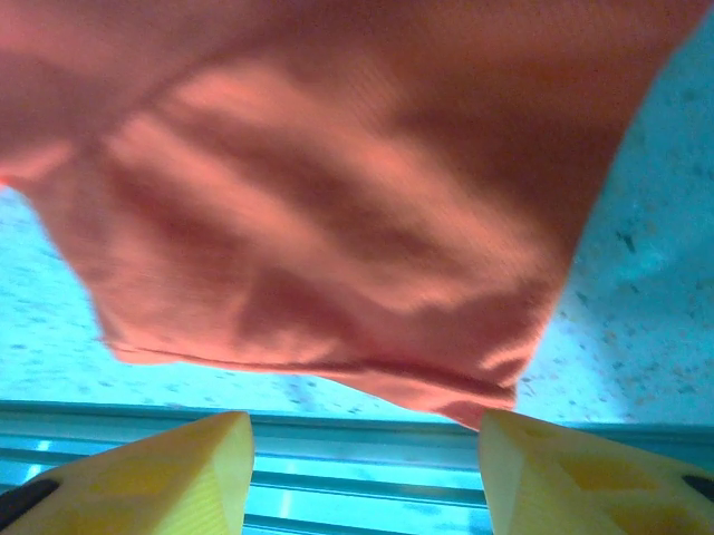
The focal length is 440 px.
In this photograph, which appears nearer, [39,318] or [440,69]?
[440,69]

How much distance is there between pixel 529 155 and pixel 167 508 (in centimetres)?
9.6

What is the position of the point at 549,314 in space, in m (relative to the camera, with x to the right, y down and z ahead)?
(0.051, 0.011, 0.116)

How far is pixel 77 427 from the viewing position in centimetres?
20.5

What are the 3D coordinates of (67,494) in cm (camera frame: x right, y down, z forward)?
(-4.1, 3.1, 6.1)

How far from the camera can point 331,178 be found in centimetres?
11.2

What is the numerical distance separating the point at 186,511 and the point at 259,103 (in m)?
0.088

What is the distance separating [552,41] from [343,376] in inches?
4.00

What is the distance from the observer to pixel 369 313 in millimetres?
127

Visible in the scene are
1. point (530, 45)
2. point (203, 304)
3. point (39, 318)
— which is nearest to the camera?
point (530, 45)

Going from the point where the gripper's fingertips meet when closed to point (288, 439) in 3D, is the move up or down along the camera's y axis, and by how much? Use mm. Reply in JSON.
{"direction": "down", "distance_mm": 31}

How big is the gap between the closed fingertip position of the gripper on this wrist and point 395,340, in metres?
0.039

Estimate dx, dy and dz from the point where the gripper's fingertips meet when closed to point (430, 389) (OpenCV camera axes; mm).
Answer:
(19, 0, 34)

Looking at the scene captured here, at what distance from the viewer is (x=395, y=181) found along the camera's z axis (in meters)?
0.109

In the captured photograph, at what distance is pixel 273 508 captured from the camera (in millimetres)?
190

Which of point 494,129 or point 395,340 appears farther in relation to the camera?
point 395,340

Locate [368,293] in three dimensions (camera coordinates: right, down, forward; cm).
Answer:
(0.3, 0.6, 12.4)

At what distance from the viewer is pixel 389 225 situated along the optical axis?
114mm

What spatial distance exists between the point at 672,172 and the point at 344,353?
0.095 meters

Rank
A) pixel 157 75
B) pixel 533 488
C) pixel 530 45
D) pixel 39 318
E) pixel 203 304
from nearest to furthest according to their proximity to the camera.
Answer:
pixel 533 488, pixel 530 45, pixel 157 75, pixel 203 304, pixel 39 318

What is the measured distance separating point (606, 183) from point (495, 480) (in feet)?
0.227

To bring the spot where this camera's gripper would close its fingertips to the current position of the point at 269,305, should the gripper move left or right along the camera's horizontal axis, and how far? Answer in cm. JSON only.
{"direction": "left", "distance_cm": 2.8}

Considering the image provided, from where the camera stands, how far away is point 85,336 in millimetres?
169

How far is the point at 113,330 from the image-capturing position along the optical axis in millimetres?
145

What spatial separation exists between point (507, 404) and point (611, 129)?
0.079 m

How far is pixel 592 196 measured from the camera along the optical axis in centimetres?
10.0
